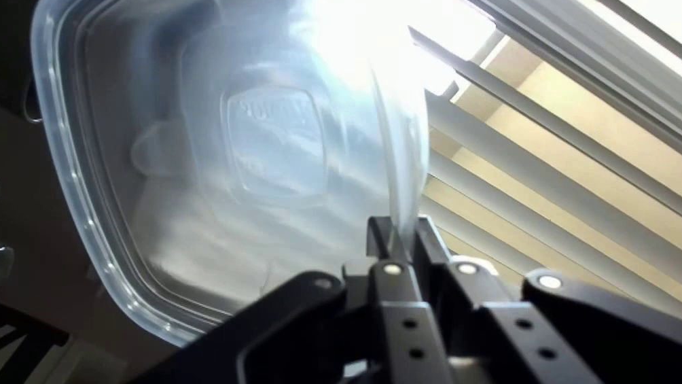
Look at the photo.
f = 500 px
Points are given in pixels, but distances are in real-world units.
how far pixel (349, 116) from pixel (331, 298)
Reply in plain English.
Estimated: 101 mm.
How far is pixel (331, 298) from me, looking through this camera? Reply in plain English.
It's roughly 115 mm from the lens.
How far is pixel (96, 155) from where the picture was taken? Reply in plain English.
It's 204 mm away.
Camera distance of pixel (417, 246)? Reply in plain English.
Depth: 151 mm.
Measure how far pixel (417, 246) and pixel (625, 309) are from each other. Reply in plain English.
Just about 56 mm.
If I'm looking through this camera, how far away is pixel (212, 317)? Reply in plain English.
Maybe 214 mm.
Need to know if pixel (625, 309) is further from the camera than pixel (579, 55). (yes/no)
no
